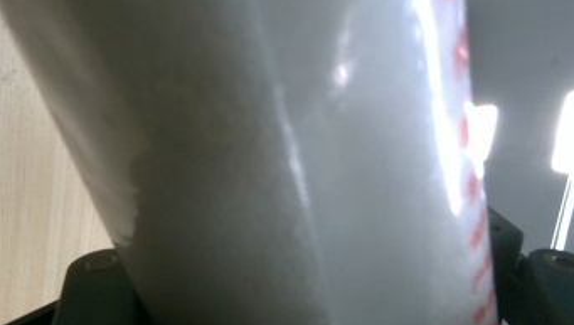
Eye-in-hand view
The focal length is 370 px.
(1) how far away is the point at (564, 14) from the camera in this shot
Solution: 1.360 m
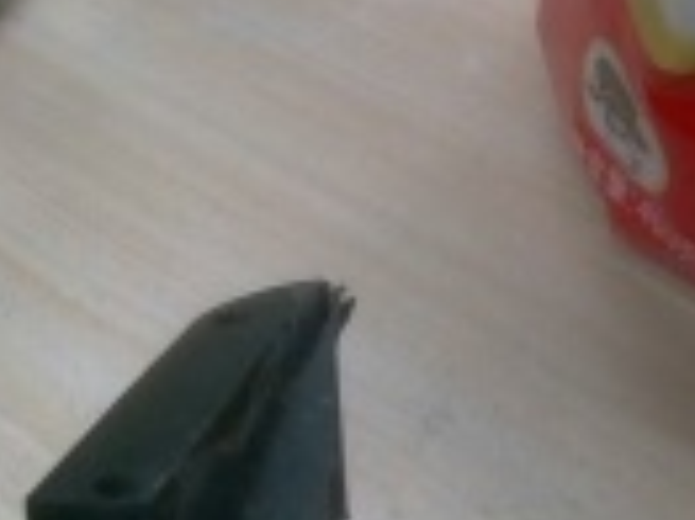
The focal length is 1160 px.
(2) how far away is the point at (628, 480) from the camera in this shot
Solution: 0.162 m
